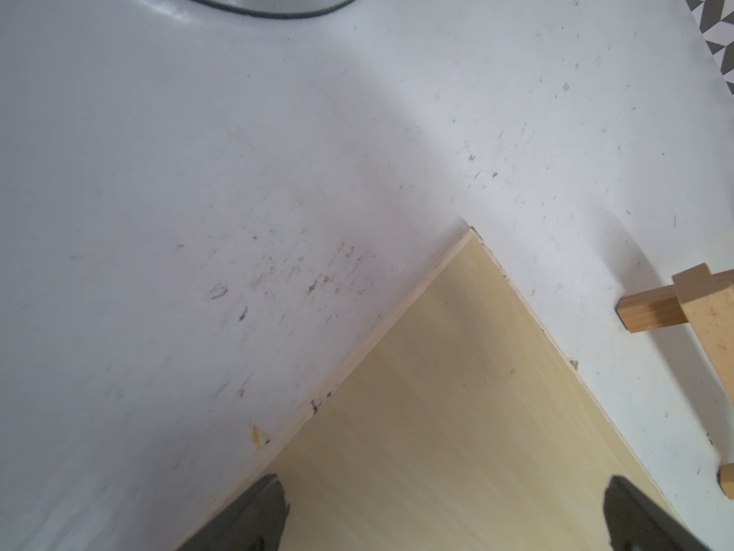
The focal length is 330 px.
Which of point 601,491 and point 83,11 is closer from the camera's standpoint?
point 83,11

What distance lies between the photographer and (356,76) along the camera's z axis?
153mm

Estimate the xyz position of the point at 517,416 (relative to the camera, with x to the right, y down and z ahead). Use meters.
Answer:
(0.076, 0.066, 0.153)

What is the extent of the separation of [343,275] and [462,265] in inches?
2.38

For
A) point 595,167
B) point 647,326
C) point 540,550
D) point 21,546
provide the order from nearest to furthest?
1. point 21,546
2. point 540,550
3. point 647,326
4. point 595,167

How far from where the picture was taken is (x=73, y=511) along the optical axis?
0.097 meters

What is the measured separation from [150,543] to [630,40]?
16.97 inches

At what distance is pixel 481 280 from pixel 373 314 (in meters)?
0.062

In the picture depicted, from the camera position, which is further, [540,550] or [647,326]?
[647,326]

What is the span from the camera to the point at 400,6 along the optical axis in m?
0.170

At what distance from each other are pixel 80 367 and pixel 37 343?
0.037 feet

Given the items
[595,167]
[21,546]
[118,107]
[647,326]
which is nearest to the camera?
[21,546]

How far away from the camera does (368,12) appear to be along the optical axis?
0.161 m

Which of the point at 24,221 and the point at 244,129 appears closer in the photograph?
the point at 24,221

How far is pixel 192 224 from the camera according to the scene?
11.9 centimetres

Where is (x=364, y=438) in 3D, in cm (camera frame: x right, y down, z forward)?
(0.0, 6.0, 12.7)

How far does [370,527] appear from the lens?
121 millimetres

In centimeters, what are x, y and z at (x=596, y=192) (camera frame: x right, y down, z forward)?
(16.2, -5.5, 21.3)

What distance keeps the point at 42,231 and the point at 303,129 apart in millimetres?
86

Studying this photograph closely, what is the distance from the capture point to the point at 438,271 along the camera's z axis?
151 millimetres

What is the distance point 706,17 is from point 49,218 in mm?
555

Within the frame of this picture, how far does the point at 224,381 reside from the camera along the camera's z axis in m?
0.114

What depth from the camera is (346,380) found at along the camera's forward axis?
0.128 meters
